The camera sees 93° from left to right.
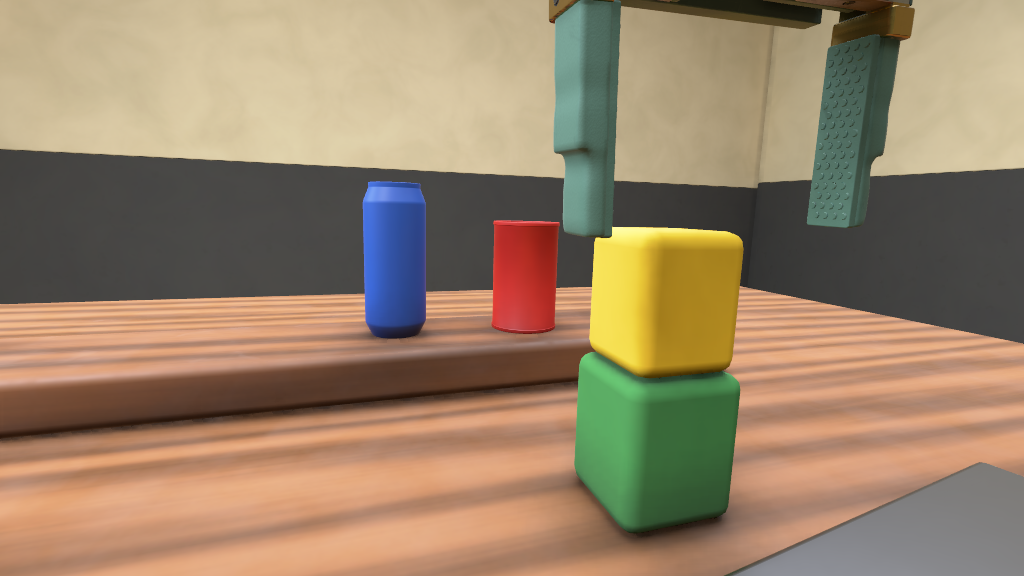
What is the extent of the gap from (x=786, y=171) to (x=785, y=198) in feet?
0.79

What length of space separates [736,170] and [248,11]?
4114 millimetres

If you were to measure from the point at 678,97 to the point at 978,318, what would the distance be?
2.65m

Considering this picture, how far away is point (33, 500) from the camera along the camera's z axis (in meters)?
0.24

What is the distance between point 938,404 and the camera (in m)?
0.40

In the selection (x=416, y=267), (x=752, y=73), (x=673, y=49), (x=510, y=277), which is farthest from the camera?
(x=752, y=73)

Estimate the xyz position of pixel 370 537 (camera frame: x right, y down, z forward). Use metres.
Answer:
(-0.065, 0.115, 0.223)

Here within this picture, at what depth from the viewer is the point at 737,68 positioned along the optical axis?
4377 mm

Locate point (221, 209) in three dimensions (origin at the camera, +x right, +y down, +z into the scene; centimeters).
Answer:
(-193.6, -52.3, 323.3)

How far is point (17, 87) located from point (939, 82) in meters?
5.71

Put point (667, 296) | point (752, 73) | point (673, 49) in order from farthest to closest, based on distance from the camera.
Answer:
point (752, 73) > point (673, 49) > point (667, 296)

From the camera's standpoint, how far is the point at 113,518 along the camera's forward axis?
9.11 inches

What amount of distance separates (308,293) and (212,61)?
5.241ft

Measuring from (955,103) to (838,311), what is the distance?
139.04 inches

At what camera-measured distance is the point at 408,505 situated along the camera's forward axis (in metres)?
0.25

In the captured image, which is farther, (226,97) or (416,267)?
(226,97)

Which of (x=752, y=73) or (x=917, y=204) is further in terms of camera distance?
(x=752, y=73)

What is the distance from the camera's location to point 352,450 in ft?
0.99

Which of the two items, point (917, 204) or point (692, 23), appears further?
point (692, 23)

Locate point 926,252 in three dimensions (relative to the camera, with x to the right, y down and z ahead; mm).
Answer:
(2838, -243, 3322)

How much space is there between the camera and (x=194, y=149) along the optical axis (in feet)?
10.27

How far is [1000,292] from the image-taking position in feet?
9.69

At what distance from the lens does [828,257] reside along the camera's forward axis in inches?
157.23
